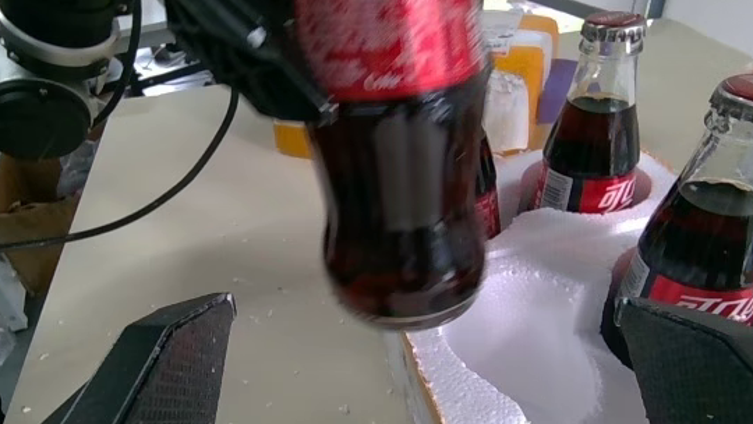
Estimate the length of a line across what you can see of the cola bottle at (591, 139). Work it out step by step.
Actual size ≈ 9.6 cm
Opposite edges: (581, 212), (609, 13)
Size in the image = √((609 − 581)² + (212 − 13)²) = 201 px
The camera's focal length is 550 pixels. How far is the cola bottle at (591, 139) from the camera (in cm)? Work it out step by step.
Distance from the camera = focal length × actual size / size in the image = 550 × 9.6 / 201 = 26.3 cm
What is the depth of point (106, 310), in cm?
41.3
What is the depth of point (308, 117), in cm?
14.8
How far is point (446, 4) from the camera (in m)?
0.139
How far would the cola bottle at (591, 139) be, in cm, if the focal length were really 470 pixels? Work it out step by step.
Distance from the camera = focal length × actual size / size in the image = 470 × 9.6 / 201 = 22.4 cm
